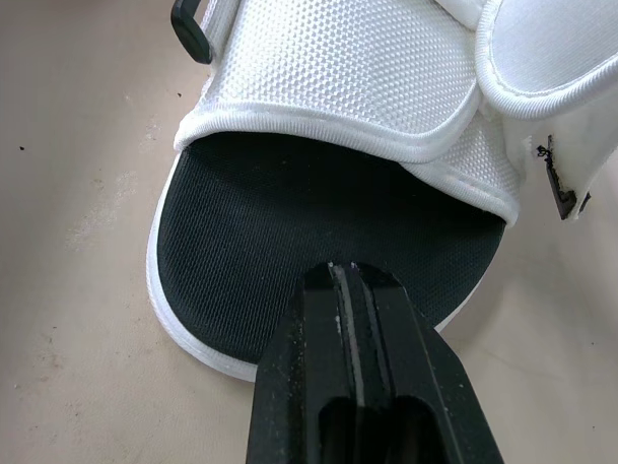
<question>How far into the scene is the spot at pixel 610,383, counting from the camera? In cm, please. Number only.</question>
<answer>14.5</answer>
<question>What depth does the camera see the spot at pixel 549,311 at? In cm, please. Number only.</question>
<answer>15.1</answer>
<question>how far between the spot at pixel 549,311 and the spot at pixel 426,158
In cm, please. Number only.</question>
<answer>10.0</answer>
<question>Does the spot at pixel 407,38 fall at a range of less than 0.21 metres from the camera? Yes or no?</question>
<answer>yes</answer>
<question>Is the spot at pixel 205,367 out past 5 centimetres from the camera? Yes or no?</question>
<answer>yes</answer>
